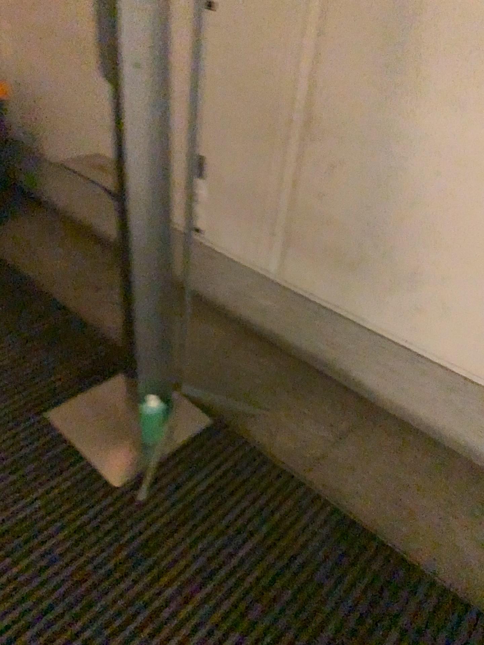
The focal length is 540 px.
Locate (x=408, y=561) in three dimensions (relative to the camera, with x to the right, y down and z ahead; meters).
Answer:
(0.45, 0.67, 1.47)

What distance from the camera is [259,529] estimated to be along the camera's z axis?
1496 millimetres

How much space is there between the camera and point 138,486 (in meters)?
1.57

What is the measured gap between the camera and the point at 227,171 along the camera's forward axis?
77.8 inches

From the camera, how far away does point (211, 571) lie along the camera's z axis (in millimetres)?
1382

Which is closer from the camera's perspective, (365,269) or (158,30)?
(158,30)

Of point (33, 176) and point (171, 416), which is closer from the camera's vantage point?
point (171, 416)

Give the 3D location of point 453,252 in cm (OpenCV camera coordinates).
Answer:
(61, -18, 156)

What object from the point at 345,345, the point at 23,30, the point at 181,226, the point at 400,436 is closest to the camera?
the point at 400,436

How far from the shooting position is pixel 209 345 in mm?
2141

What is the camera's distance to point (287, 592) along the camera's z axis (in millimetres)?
1361

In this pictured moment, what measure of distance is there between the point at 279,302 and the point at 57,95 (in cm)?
138

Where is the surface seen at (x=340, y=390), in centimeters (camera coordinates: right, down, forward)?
(37, 28, 201)

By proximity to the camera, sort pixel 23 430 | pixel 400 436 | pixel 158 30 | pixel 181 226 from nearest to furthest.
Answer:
1. pixel 158 30
2. pixel 23 430
3. pixel 400 436
4. pixel 181 226

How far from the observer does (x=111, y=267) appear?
242cm

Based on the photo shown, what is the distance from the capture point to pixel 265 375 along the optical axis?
202 centimetres

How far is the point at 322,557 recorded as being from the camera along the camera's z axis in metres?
1.45

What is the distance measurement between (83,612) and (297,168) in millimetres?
1402

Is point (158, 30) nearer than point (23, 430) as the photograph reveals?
Yes

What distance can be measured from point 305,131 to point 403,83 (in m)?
0.35

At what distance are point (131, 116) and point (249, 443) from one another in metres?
1.05

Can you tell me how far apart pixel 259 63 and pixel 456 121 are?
2.14 ft

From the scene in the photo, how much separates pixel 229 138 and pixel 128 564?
1388 millimetres
